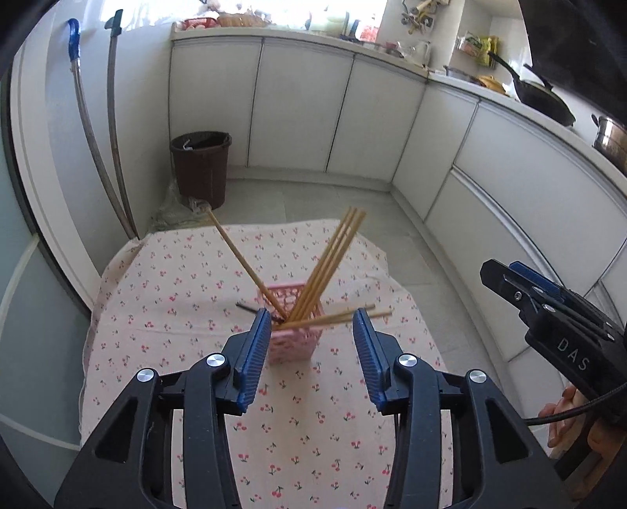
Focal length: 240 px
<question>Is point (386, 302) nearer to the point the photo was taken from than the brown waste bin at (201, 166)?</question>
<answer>yes</answer>
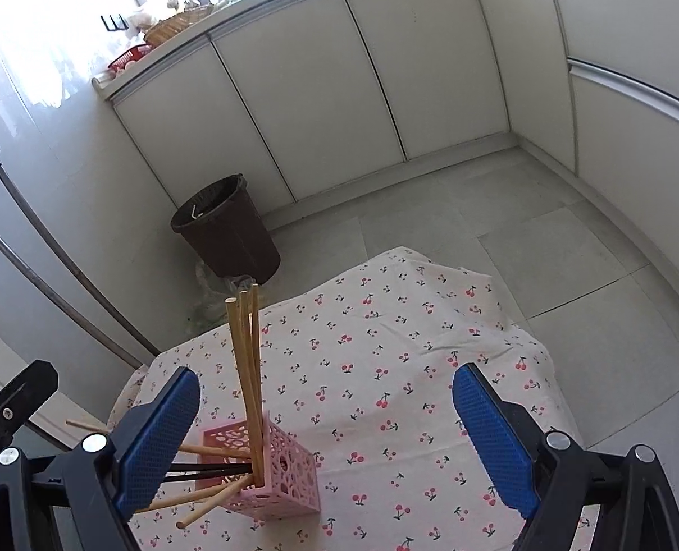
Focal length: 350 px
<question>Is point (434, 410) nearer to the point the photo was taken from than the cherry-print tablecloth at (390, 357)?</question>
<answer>yes</answer>
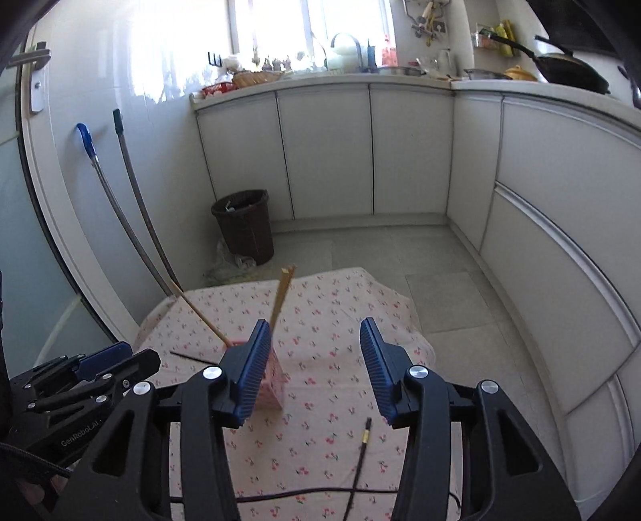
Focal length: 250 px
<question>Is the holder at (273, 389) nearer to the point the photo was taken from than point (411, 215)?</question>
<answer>yes</answer>
